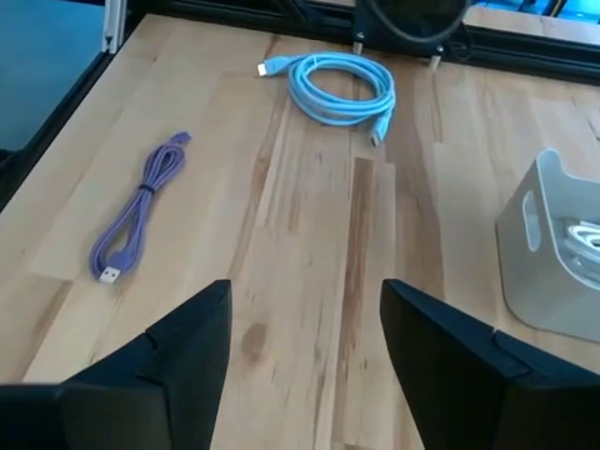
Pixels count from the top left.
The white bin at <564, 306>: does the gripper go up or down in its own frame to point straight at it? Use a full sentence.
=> In gripper coordinates, the vertical direction toward the white bin at <564, 306> is down.
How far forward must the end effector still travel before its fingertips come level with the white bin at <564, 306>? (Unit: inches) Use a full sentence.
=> Counting only the direction the gripper points, the white bin at <564, 306> is ahead of the jaw tips by 6.4 in.
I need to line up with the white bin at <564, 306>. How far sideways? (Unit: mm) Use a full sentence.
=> The sideways correction needed to align the end effector with the white bin at <564, 306> is 204 mm to the right.
